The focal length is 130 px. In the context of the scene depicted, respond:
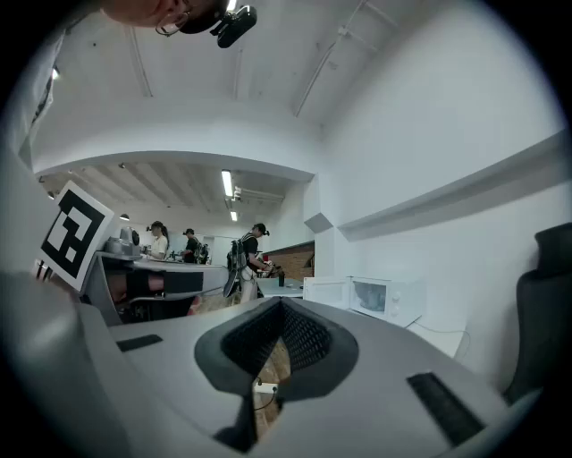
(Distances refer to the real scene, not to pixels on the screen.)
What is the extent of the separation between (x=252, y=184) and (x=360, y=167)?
9.869 feet

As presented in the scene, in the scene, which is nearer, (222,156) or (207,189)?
(222,156)

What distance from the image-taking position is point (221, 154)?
4.089ft

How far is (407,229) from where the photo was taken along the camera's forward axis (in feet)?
2.503

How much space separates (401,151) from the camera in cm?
66.5

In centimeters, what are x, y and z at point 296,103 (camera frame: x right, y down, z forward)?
(15.4, -186.5, 156.8)

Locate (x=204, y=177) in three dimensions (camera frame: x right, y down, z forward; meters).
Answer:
(-2.317, -1.467, 3.357)

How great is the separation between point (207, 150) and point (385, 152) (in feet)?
5.438

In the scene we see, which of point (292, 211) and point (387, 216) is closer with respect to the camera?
point (387, 216)

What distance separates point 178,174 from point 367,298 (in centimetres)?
478.8

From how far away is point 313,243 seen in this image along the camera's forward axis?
2043 millimetres

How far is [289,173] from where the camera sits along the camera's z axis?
1539mm

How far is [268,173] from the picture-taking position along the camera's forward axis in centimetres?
156.1

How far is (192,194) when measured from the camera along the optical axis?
13.793 ft

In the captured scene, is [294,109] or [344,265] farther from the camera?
[294,109]

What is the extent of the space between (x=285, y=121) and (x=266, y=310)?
2.187 metres

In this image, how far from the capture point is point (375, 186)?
2.921 feet

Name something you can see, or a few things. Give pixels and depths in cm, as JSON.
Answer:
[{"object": "microwave", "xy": [387, 301], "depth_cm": 58.8}]
